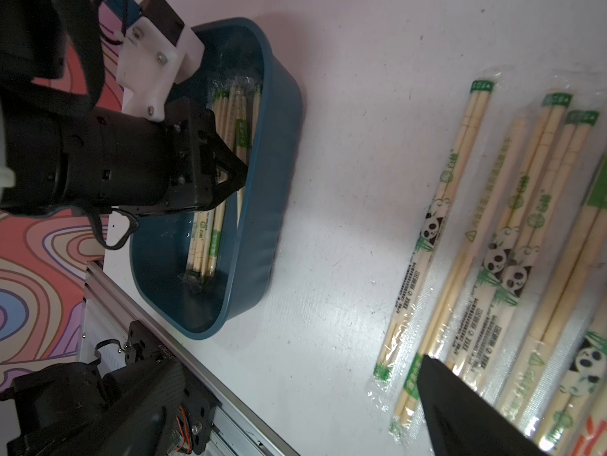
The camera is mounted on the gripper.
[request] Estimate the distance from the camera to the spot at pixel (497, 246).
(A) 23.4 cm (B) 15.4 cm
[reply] (B)
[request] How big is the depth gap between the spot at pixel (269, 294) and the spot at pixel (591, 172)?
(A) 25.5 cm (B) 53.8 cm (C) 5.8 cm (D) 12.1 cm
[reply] (D)
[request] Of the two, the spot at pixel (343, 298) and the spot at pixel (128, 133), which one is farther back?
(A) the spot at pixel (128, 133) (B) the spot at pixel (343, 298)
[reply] (B)
